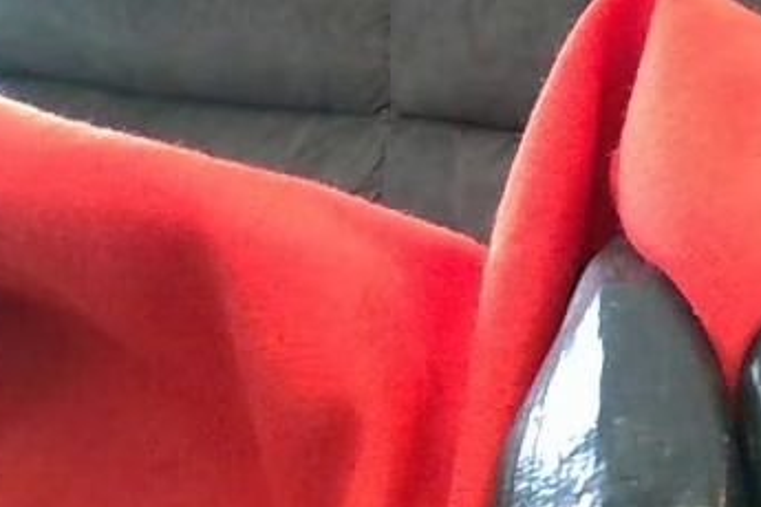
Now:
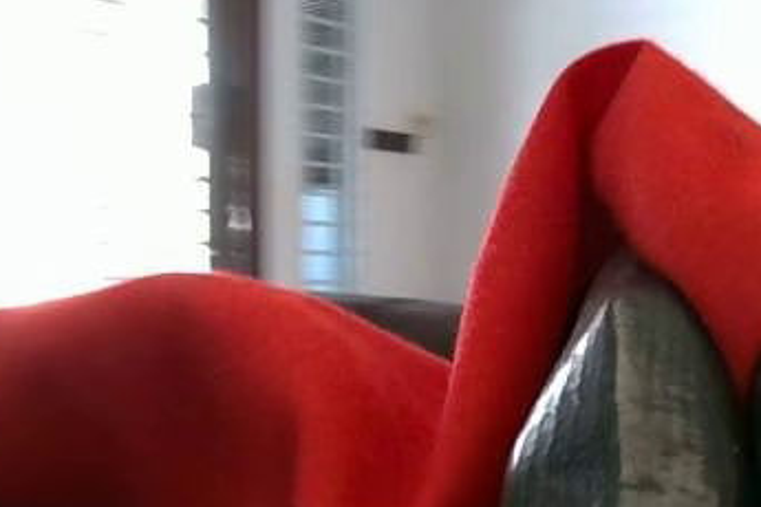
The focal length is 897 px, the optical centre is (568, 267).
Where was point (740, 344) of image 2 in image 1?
on the gripper
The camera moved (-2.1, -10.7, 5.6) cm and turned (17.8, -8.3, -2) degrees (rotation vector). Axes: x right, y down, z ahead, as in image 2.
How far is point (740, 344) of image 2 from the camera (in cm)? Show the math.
Same point in image 1: it moves with the camera, so can't triangulate
Depth by eye ~ 6.4 cm
